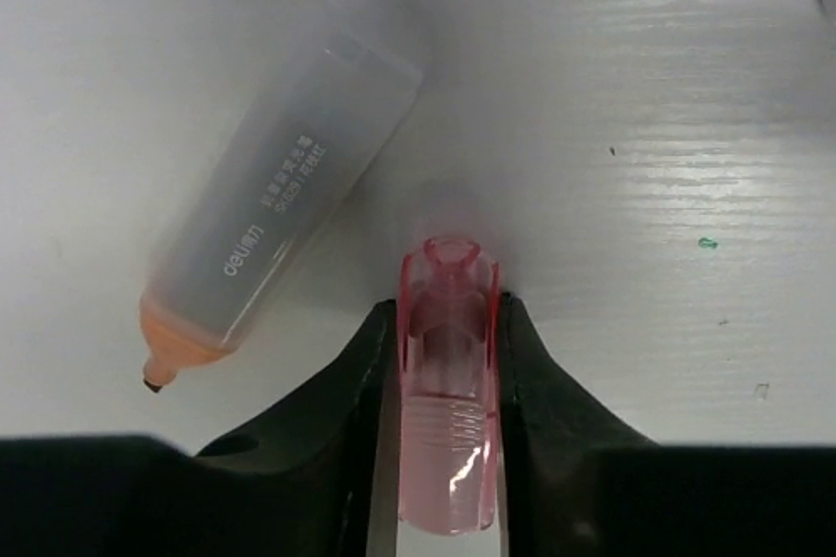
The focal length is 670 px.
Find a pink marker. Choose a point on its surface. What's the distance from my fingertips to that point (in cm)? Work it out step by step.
Where the fingertips would meet: pixel (453, 315), depth: about 14.9 cm
Pink marker: pixel (449, 284), depth: about 13.9 cm
Forward = object depth - fingertip depth = 13.9 - 14.9 = -1.0 cm
Right of the fingertips: about -0.1 cm
Down from the fingertips: about -0.8 cm
Total distance = sqrt(forward^2 + right^2 + down^2) = sqrt((-1.0)^2 + (-0.1)^2 + (-0.8)^2) = 1.3 cm
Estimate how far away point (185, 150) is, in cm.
13.6
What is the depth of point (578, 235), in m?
0.142
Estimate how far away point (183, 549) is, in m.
0.042
